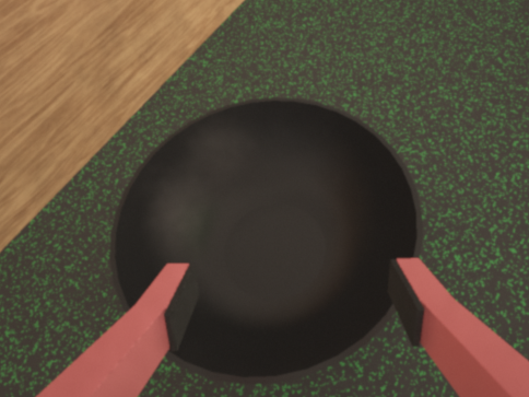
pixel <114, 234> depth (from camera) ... 21.8 cm
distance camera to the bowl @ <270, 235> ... 26.5 cm
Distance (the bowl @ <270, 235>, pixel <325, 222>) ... 4.2 cm
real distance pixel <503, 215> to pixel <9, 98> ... 65.3 cm
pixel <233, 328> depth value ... 22.3 cm
